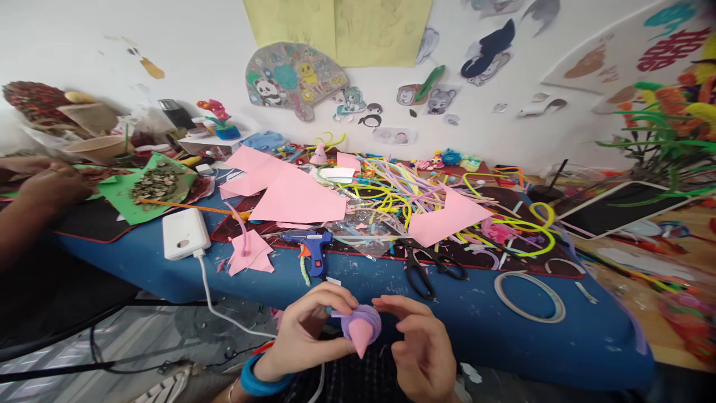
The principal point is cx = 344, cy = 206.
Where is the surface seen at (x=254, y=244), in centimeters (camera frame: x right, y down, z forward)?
(-17.9, 10.1, 35.0)

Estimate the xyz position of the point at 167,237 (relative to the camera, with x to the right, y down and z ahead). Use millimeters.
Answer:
(-355, 85, 354)

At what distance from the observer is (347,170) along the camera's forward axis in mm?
523

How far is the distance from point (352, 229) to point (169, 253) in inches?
13.86

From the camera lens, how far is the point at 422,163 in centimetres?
58.1

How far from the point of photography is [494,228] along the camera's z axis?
1.149 feet

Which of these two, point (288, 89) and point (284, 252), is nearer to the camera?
point (284, 252)

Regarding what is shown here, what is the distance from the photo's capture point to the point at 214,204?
451 millimetres

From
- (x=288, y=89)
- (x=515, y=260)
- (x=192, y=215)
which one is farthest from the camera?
(x=288, y=89)

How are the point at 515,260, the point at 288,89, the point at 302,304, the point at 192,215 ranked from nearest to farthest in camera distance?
the point at 302,304 → the point at 515,260 → the point at 192,215 → the point at 288,89

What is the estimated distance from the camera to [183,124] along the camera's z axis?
0.676 metres

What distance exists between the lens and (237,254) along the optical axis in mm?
340

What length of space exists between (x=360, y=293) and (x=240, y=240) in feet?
0.844

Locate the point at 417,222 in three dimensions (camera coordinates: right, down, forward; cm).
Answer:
(15.7, 4.8, 38.0)

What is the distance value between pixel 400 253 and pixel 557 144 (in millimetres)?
653

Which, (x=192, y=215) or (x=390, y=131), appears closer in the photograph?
(x=192, y=215)

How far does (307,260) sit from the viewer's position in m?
0.328

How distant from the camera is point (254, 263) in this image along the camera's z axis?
33.0 cm

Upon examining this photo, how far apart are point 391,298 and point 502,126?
66.7cm

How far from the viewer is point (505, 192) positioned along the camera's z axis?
1.544ft

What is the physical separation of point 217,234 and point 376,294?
0.360 metres

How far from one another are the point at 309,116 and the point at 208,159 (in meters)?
0.437

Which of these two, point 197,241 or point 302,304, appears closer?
point 302,304
